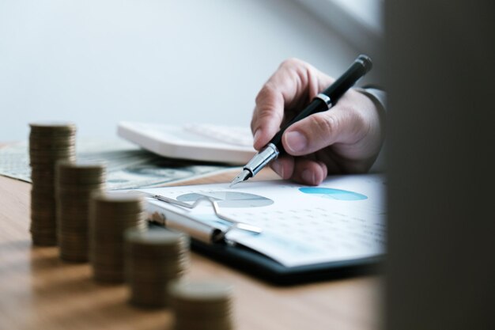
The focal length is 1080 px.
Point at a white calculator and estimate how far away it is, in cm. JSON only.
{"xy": [191, 141], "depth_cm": 100.5}
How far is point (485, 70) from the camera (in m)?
0.421
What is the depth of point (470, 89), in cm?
42.1
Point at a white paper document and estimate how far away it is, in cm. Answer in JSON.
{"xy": [289, 218], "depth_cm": 65.5}
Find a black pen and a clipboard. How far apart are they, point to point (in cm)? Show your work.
Black pen: at (309, 110), depth: about 85.9 cm
Clipboard: at (243, 252), depth: about 57.7 cm
Difference across the image: about 10.4 cm
Depth difference = 85.9 - 57.7 = 28.2 cm
Total distance = sqrt(difference across the image^2 + depth difference^2) = sqrt(10.4^2 + 28.2^2) = 30.1 cm
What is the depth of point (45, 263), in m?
0.576
